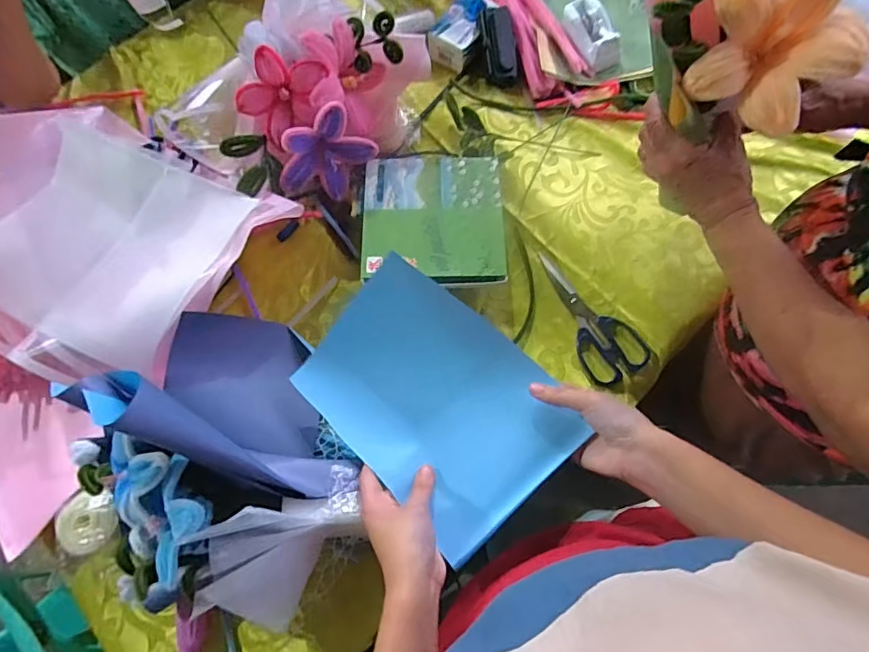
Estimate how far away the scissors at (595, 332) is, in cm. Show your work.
Edges: (542, 253), (629, 377)
True size across the line of sight: about 18.3 cm
Size in pixels = sqrt((629 - 542)^2 + (377 - 253)^2) = 151 px
Focal length: about 500 px
Distance = focal length * true size / size in pixels = 500 * 18.3 / 151 = 60.6 cm
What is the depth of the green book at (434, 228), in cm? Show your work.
Edges: (362, 220), (504, 220)
True size across the line of sight: about 17.4 cm
Size in pixels = 504 - 362 = 142 px
Distance = focal length * true size / size in pixels = 500 * 17.4 / 142 = 61.3 cm
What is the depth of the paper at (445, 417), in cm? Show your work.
Edges: (341, 313), (527, 499)
True size across the line of sight: about 24.9 cm
Size in pixels = sqrt((527 - 341)^2 + (499 - 313)^2) = 263 px
Distance = focal length * true size / size in pixels = 500 * 24.9 / 263 = 47.3 cm
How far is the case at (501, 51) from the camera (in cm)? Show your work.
Edges: (494, 6), (505, 87)
True size across the line of sight: about 11.9 cm
Size in pixels = sqrt((505 - 494)^2 + (87 - 6)^2) = 82 px
Distance = focal length * true size / size in pixels = 500 * 11.9 / 82 = 72.6 cm
